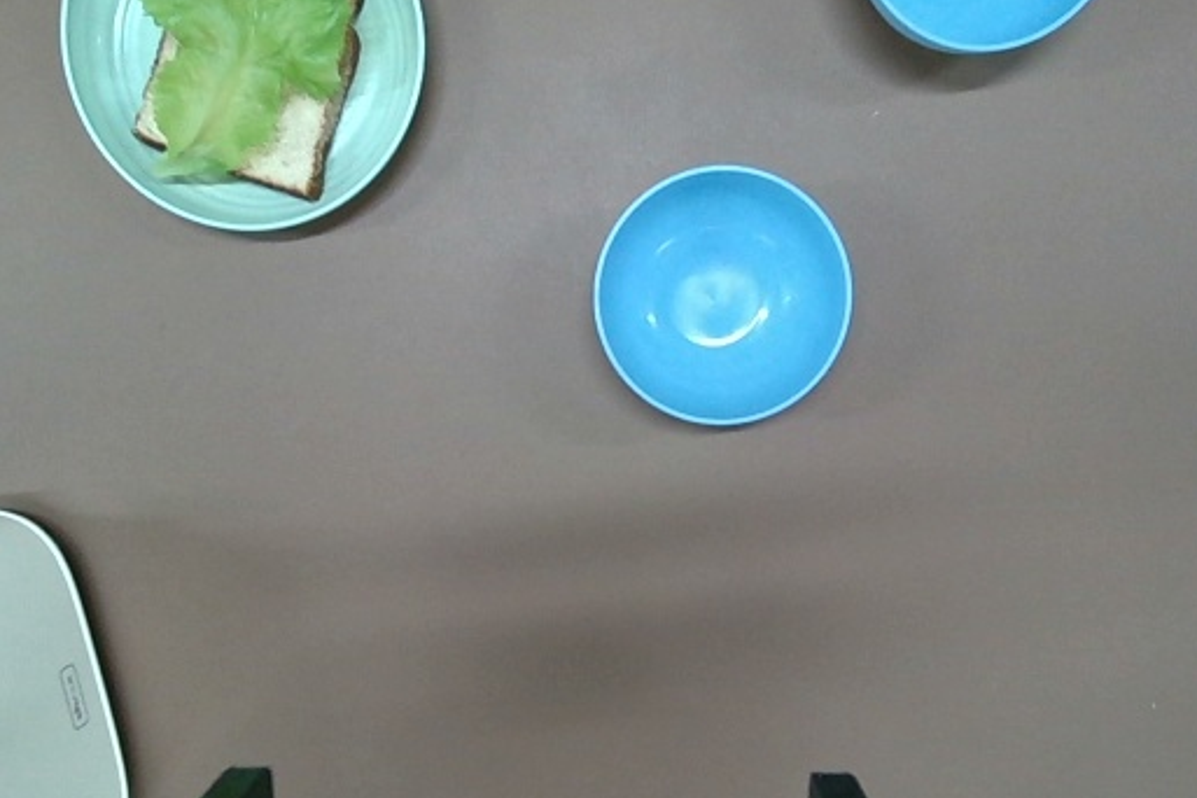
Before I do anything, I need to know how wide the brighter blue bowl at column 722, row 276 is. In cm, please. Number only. 13.6
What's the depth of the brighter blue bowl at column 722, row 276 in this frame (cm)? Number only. 50.8
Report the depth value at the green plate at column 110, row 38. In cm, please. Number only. 50.2
